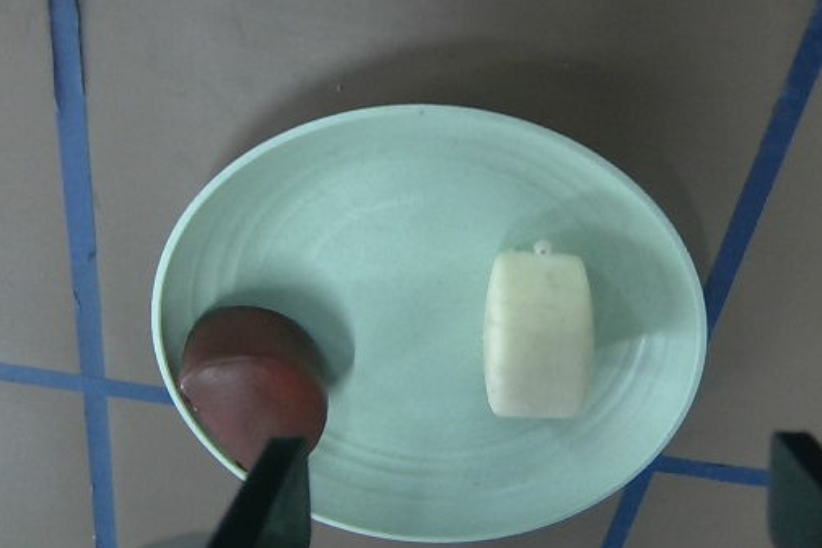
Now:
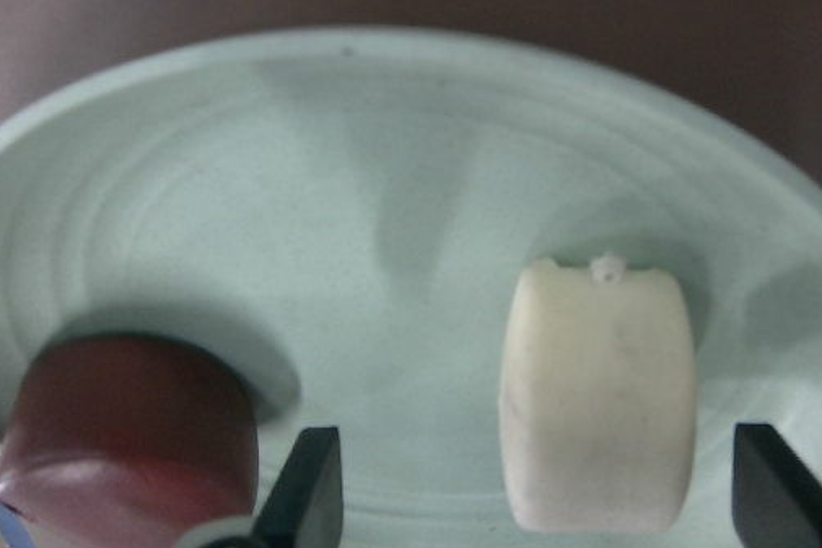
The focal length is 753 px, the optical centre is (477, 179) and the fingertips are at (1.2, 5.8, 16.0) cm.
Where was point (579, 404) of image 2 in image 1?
[528, 313]
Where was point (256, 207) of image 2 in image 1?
[348, 218]
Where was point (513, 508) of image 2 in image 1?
[490, 392]
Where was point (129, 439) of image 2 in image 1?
[266, 351]
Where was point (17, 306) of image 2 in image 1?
[198, 281]
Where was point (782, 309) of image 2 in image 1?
[638, 281]
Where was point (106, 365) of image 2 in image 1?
[246, 319]
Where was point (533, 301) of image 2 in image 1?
[502, 264]
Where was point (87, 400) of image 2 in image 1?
[238, 333]
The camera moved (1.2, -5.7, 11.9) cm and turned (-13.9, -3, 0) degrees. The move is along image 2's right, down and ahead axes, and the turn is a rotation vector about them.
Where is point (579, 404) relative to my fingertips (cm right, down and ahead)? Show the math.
Same point in image 1: (528, 313)
Lens distortion: small
Corrected for the turn = (528, 313) rotated by (13.9, 3, 0) degrees = (567, 129)
Shift in y = 129 - 404 = -275 px
Pixels from centre = 129 - 179 = -50 px
Depth = (focal length * move down - pixels from centre * move ahead) / shift = (753 * (-5.7) - (-50) * 11.9) / (-275) = (-4292.1 - (-595)) / (-275) = -3697.1 / (-275) = 13.4 cm
Right of the camera = (x - centre x) * depth / focal length = (579 - 477) * 13.4 / 753 = 1.8 cm
Down from the camera = (y - centre y) * depth / focal length = (404 - 179) * 13.4 / 753 = 4.0 cm
From the fingertips = (right, down, depth) - fingertips = (1.8, 4.0, 13.4) - (1.2, 5.8, 16.0) = (0.6, -1.8, -2.6) cm
Between the fingers? no
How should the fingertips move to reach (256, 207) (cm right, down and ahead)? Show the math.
Same point in image 1: (348, 218)
Lens distortion: small
Corrected for the turn = (348, 218) rotated by (13.9, 3, 0) degrees = (387, 34)
Shift in y = 34 - 207 = -173 px
Pixels from centre = 34 - 179 = -145 px
Depth = (focal length * move down - pixels from centre * move ahead) / shift = (753 * (-5.7) - (-145) * 11.9) / (-173) = (-4292.1 - (-1725.5)) / (-173) = -2566.6 / (-173) = 14.8 cm
Right of the camera = (x - centre x) * depth / focal length = (256 - 477) * 14.8 / 753 = -4.3 cm
Down from the camera = (y - centre y) * depth / focal length = (207 - 179) * 14.8 / 753 = 0.6 cm
From the fingertips = (right, down, depth) - fingertips = (-4.3, 0.6, 14.8) - (1.2, 5.8, 16.0) = (-5.5, -5.2, -1.2) cm
Between the fingers? no
